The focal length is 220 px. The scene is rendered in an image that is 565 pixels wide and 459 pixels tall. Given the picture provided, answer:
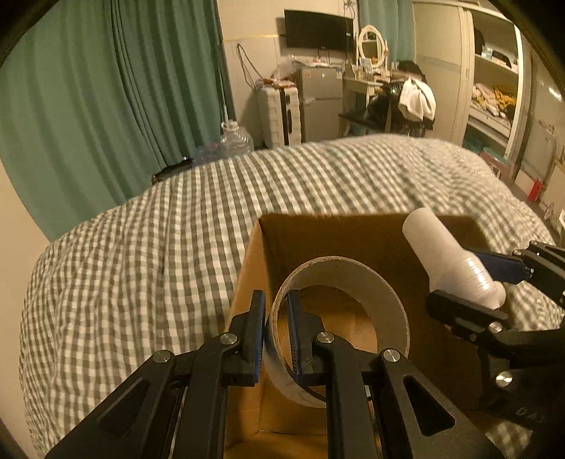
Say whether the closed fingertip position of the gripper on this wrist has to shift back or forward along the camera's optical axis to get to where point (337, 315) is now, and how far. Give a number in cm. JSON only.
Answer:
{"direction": "forward", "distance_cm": 8.4}

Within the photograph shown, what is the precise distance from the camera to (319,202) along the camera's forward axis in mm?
325

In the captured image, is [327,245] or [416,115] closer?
[327,245]

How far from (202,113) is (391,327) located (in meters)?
2.153

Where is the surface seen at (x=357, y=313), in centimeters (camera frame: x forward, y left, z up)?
(21.3, -8.9, -7.8)

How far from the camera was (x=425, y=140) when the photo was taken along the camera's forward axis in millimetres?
490

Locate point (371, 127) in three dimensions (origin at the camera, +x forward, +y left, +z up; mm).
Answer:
(1294, -692, 813)

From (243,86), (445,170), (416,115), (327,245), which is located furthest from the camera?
(243,86)

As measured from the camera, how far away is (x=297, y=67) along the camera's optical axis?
143.3 centimetres

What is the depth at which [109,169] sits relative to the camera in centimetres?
99.6

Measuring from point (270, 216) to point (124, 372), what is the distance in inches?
9.47

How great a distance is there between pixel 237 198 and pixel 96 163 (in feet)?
3.745

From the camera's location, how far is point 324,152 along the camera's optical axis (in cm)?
41.2

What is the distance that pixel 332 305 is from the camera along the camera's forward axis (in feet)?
0.729

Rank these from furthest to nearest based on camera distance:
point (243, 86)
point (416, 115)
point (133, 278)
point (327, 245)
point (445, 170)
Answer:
point (243, 86), point (416, 115), point (445, 170), point (133, 278), point (327, 245)

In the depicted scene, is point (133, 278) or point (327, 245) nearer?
point (327, 245)

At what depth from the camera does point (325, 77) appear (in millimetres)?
1428

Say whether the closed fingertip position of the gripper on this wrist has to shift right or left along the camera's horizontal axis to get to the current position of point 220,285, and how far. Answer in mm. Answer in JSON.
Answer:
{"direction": "left", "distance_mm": 68}

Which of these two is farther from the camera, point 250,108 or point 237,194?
point 250,108

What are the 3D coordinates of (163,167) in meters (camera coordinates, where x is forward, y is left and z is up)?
(1.897, 1.122, 0.741)

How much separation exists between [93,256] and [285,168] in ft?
1.257

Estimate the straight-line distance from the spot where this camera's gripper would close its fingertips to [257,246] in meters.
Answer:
0.057

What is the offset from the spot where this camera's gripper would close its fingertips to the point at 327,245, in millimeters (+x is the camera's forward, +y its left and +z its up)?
(65, -48, 30)

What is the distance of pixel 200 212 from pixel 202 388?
0.322m

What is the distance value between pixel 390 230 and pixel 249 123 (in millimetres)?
2131

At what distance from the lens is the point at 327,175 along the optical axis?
0.365 meters

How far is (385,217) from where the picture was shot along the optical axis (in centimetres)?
16.9
